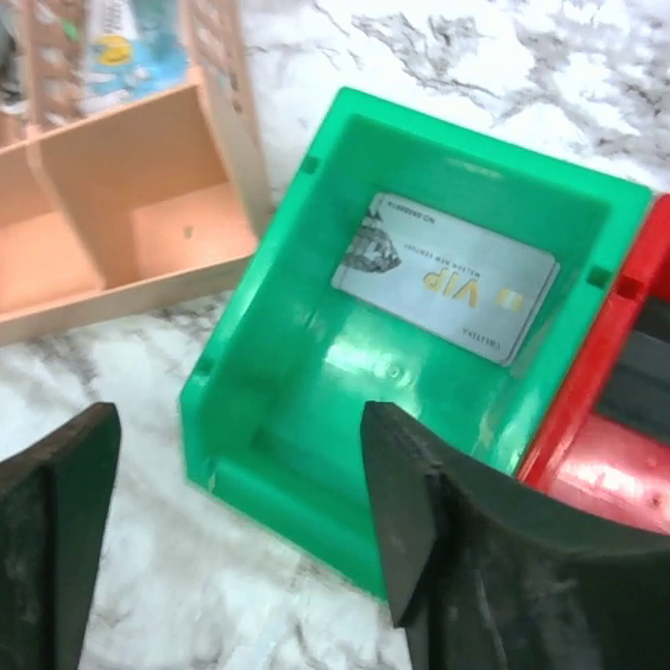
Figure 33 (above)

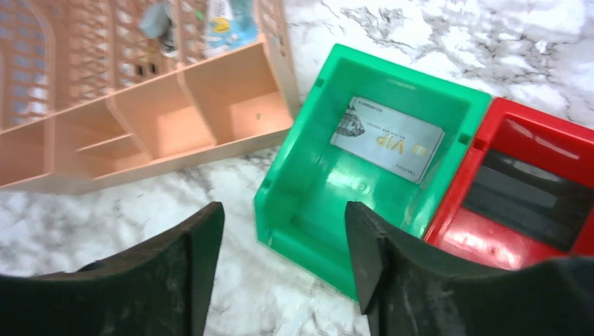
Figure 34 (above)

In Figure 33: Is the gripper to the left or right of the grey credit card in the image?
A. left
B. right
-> A.
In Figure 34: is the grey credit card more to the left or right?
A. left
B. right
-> B.
